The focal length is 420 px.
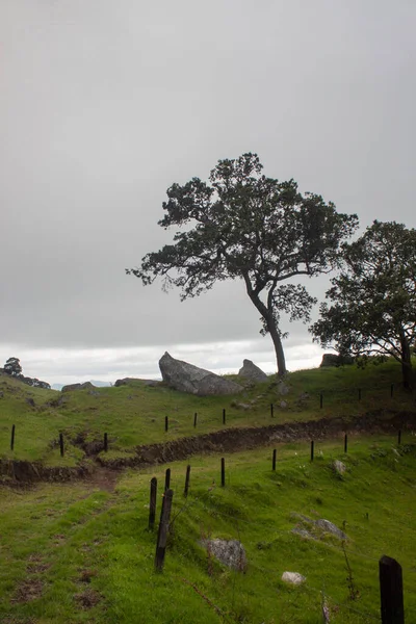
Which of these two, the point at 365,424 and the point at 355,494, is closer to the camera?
the point at 355,494

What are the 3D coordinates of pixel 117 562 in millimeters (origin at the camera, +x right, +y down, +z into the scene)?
(-2980, 8191, 13641)

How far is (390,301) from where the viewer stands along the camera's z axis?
4000cm

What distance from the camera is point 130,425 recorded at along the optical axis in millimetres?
35812

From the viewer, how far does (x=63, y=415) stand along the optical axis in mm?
37344

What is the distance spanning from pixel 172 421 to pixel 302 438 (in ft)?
39.0

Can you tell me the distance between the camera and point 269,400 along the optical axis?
44.5 metres

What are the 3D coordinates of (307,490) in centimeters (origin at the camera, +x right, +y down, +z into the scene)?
(607, 1091, 2547)

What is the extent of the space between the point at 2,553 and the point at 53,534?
7.45ft

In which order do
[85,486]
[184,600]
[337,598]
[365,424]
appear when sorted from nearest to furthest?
1. [184,600]
2. [337,598]
3. [85,486]
4. [365,424]

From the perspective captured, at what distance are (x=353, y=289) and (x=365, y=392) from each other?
38.0 ft

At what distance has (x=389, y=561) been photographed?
322 inches

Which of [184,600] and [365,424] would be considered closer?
[184,600]

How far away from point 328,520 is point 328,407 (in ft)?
71.7

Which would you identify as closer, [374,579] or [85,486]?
[374,579]

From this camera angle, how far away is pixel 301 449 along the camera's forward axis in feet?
113

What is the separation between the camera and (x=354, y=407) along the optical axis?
141 ft

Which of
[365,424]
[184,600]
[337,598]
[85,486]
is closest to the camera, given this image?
[184,600]

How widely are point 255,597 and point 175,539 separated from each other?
3.57m

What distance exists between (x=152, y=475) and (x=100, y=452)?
20.1 ft

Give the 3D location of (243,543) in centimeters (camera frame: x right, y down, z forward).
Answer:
(157, 1014, 1825)

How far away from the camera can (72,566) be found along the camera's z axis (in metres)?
13.5

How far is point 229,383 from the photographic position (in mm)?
47938
